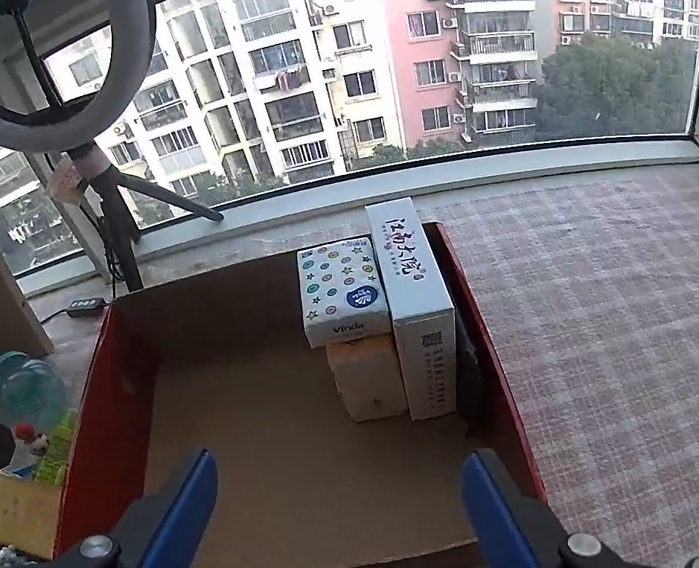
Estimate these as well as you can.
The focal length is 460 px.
**Question:** Between the white carton at (412,301) and the tripod at (100,189), how much farther out is the latter, in m? Number only.
**Answer:** 0.137

**Question:** Report the depth value at the red cardboard box at (100,405). Give it in m. Number only.
**Answer:** 0.312

**Question:** the depth at pixel (310,94), in m? Number only.
**Answer:** 0.495

**Question:** Depth to the dotted tissue pack at (342,293), please. Give it in m. Number only.
**Answer:** 0.291

**Question:** distance from camera to pixel (142,427), in m? Number only.
**Answer:** 0.363

